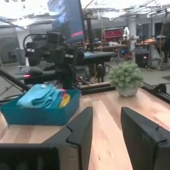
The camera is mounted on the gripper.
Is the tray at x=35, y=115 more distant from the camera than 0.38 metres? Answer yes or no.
Yes
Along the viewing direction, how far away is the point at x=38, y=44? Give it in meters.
0.555 metres
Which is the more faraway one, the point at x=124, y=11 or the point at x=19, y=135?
The point at x=124, y=11
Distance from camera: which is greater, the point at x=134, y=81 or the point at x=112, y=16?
The point at x=112, y=16
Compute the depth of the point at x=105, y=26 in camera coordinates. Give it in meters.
4.955 metres
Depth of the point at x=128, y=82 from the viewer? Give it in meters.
0.615 metres
